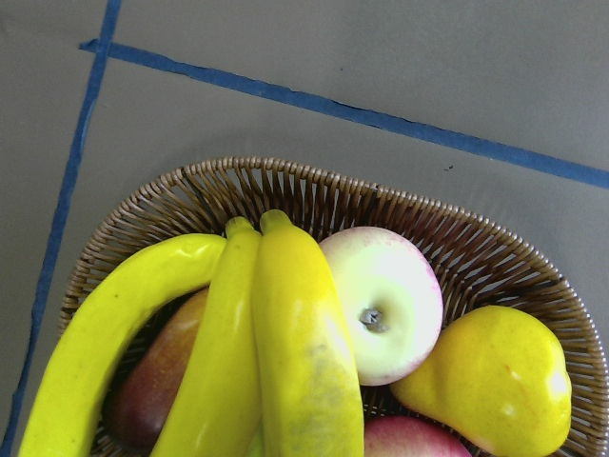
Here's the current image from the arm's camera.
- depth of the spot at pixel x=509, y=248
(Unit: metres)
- About 0.230 m.
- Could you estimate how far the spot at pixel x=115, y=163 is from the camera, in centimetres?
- Its depth is about 30.0 cm.
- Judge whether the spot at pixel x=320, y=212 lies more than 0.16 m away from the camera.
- yes
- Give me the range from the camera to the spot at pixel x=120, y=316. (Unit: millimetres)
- It's 242 mm away.
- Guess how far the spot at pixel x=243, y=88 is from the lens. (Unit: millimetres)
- Maybe 286 mm.
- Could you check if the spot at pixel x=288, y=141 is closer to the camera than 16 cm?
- no
